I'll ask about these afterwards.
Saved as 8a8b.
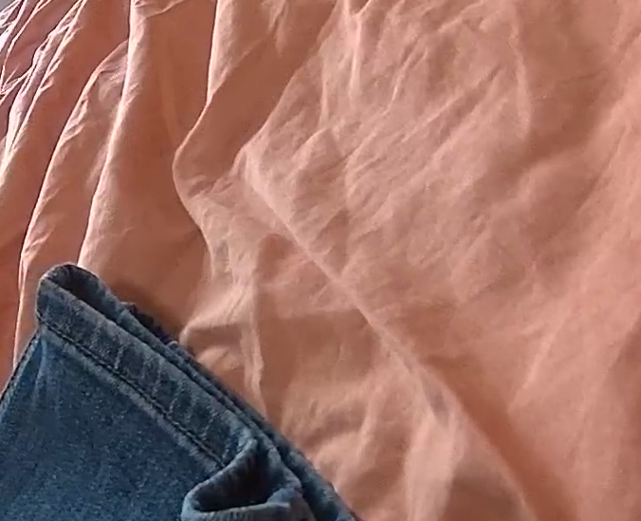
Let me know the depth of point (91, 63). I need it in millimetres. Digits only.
441

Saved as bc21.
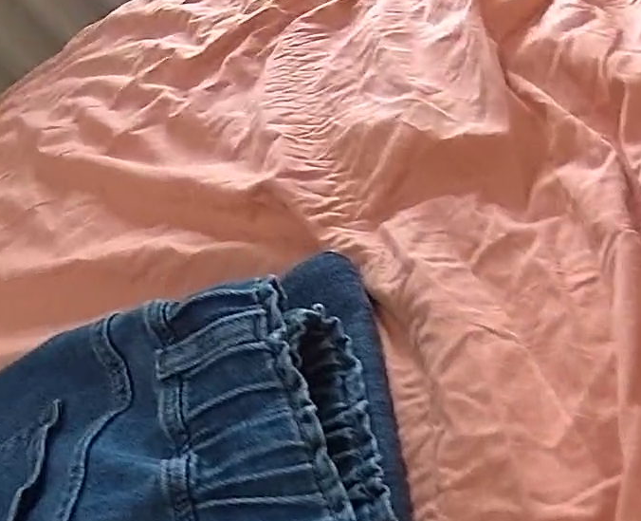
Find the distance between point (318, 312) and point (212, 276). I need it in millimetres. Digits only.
120

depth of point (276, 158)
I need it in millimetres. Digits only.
426

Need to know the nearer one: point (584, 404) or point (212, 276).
point (584, 404)

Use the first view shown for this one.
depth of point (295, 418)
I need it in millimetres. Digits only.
166

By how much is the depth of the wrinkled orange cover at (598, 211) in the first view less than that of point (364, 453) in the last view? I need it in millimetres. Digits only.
105

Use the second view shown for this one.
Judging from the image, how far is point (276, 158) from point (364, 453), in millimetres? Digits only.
228

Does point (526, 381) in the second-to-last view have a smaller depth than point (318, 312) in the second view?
Yes

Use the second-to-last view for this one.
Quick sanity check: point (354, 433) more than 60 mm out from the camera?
Yes

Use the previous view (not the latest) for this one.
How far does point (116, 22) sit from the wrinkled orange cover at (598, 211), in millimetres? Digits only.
415

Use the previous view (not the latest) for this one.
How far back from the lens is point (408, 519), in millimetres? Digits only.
135

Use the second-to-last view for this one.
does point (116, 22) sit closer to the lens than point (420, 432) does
No

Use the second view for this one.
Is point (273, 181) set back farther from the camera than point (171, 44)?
No

